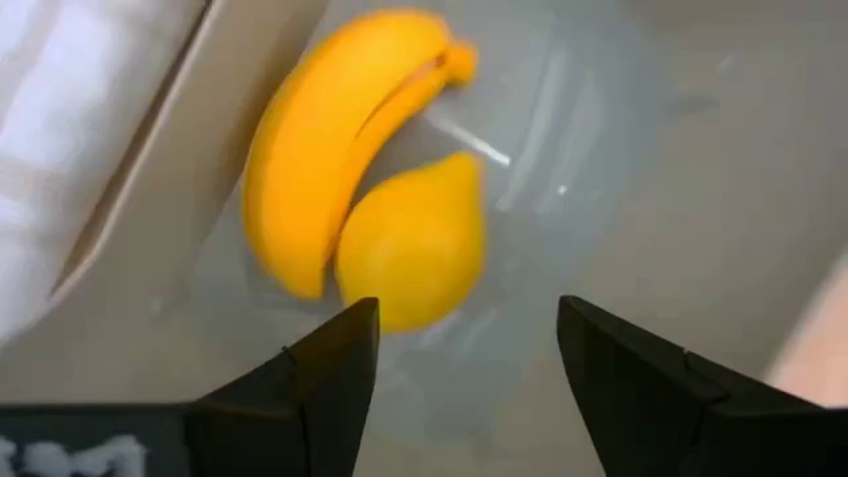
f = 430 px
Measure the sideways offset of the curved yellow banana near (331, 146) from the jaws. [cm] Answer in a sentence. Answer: My estimate is 4 centimetres left.
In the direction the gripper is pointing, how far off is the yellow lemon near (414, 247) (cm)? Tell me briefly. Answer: 1 centimetre from the fingertips.
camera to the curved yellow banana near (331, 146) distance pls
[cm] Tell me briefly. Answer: 11 centimetres from the camera.
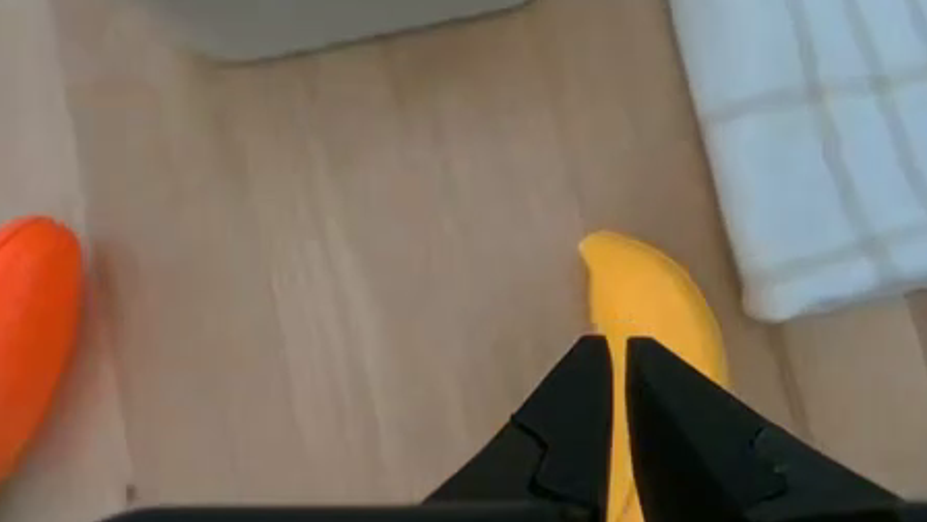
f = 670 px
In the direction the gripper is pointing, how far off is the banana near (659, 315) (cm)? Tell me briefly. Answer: 6 centimetres from the fingertips.
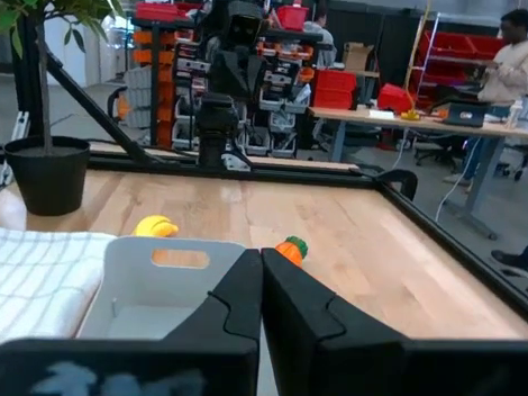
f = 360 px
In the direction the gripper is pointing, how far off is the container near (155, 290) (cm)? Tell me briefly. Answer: 22 centimetres from the fingertips.
